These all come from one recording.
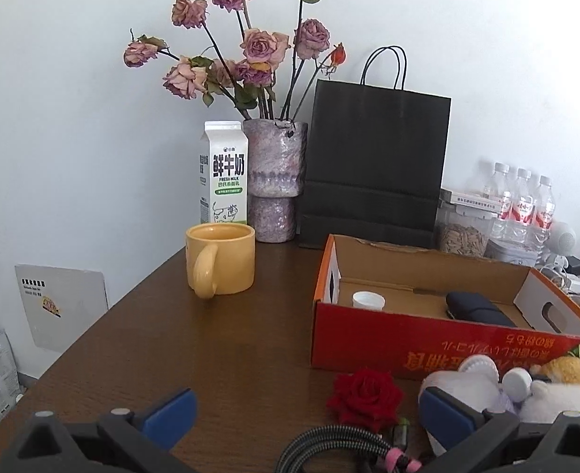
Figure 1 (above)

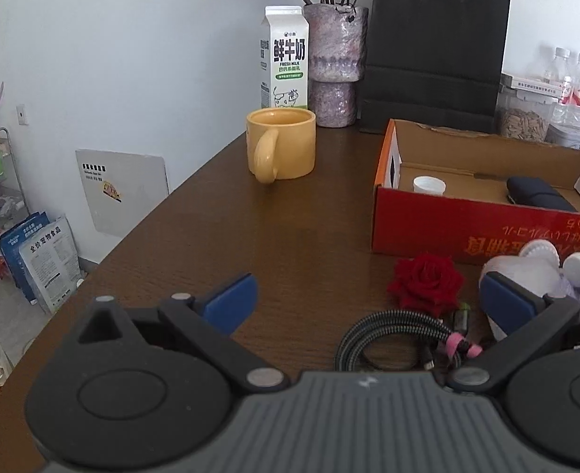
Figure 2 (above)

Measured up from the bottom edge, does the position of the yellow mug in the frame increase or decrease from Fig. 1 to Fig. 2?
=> Increase.
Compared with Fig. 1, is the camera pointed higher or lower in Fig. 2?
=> Lower.
